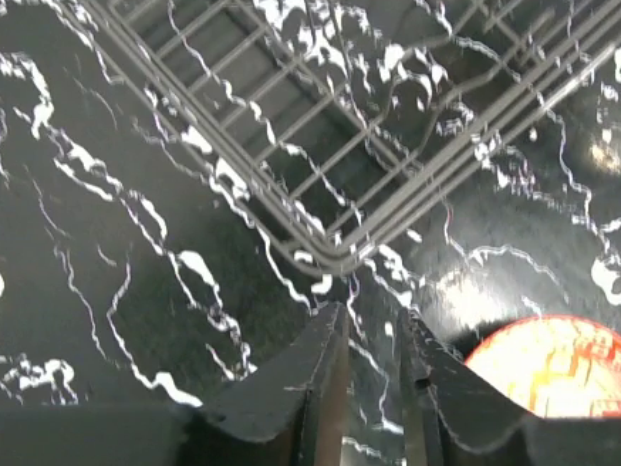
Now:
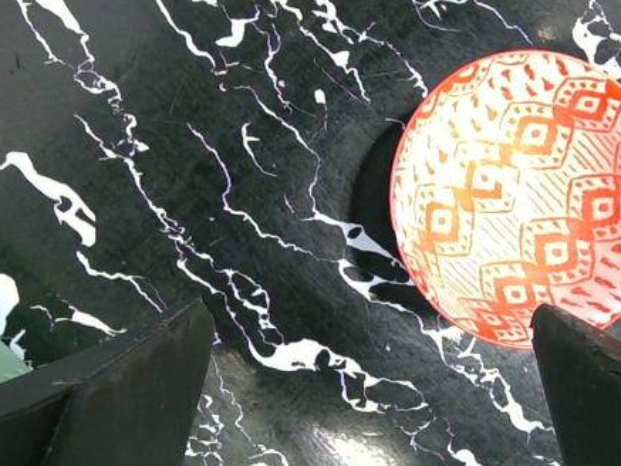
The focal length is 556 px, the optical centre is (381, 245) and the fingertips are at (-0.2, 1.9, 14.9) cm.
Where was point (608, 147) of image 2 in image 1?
[620, 382]
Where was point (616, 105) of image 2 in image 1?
out of view
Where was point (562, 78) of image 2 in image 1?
[577, 334]
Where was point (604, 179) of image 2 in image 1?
[619, 405]
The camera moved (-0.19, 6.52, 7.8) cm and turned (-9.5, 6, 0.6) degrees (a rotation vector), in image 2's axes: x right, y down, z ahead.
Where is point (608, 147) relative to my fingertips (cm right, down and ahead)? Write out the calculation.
Match in image 1: (620, 382)
Lens distortion: small
Corrected for the turn = (620, 382) rotated by (9.5, -6, -0.6) degrees = (549, 282)
Shift in y = 282 - 147 = 135 px
Pixels from centre = 282 - 245 = 37 px
Depth = (focal length × move down - pixels from centre × move ahead) / shift = (556 × 6.52 - 37 × 7.8) / 135 = (3625.12 - 288.6) / 135 = 3336.52 / 135 = 24.7 cm
Right of the camera = (x - centre x) × depth / focal length = (608 - 381) × 24.7 / 556 = 10.1 cm
Down from the camera = (y - centre y) × depth / focal length = (147 - 245) × 24.7 / 556 = -4.4 cm
From the fingertips = (right, down, depth) - fingertips = (10.1, -4.4, 24.7) - (-0.2, 1.9, 14.9) = (10.3, -6.3, 9.8) cm
Is that point where the fingertips would close? no
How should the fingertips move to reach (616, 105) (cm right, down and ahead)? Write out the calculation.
Match in image 1: out of view, so can't triangulate
Depth by eye ≈ 22.6 cm
Right of the camera = (x - centre x) × depth / focal length = (616 - 381) × 22.6 / 556 = 9.6 cm
Down from the camera = (y - centre y) × depth / focal length = (105 - 245) × 22.6 / 556 = -5.7 cm
From the fingertips = (right, down, depth) - fingertips = (9.6, -5.7, 22.6) - (-0.2, 1.9, 14.9) = (9.8, -7.6, 7.7) cm
Is that point where the fingertips would close? no
